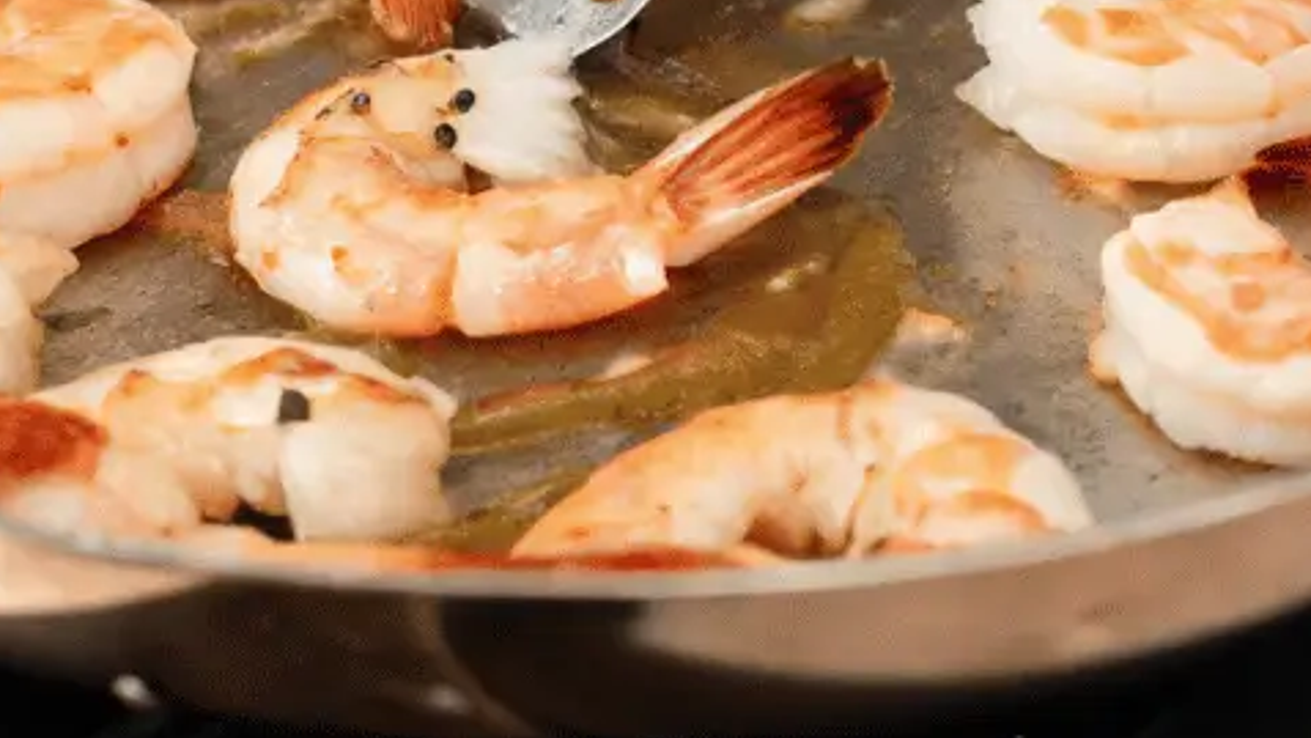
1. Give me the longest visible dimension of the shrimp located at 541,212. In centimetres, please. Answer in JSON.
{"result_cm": 6.9}
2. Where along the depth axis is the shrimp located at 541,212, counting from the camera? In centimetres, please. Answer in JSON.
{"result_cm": 53.2}
